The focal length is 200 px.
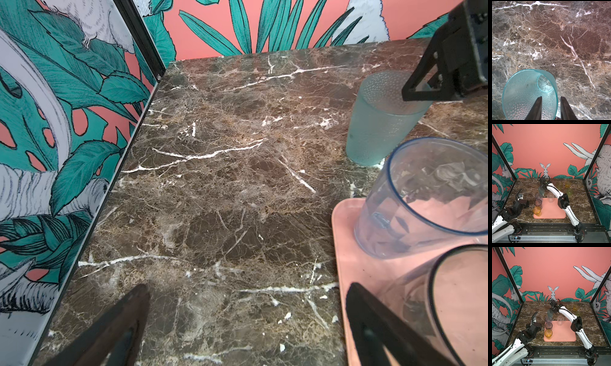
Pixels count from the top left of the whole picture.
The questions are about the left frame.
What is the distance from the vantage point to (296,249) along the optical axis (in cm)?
29.1

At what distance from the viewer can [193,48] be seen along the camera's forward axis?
1.811 ft

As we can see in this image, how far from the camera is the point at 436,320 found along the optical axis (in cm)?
12.5

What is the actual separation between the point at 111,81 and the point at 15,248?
1.114 feet

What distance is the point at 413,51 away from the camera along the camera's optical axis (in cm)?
44.4

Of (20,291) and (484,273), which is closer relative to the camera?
(484,273)

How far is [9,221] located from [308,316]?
42.1cm

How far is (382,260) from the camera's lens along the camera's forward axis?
265 mm

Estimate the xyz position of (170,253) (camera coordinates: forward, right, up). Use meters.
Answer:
(0.316, -0.111, -0.099)

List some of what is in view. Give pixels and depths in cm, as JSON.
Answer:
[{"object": "dimpled teal-grey tumbler", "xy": [379, 126], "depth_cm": 25.4}]

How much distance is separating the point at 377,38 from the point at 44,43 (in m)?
0.675

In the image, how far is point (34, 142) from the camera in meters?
0.316

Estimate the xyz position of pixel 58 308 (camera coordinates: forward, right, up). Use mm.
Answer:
(303, -267, -169)

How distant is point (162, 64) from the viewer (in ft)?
1.950

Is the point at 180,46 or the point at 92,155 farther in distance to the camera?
the point at 180,46

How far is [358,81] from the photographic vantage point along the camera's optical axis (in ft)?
1.403

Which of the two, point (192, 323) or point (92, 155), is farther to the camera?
point (92, 155)

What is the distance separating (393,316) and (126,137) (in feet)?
1.884
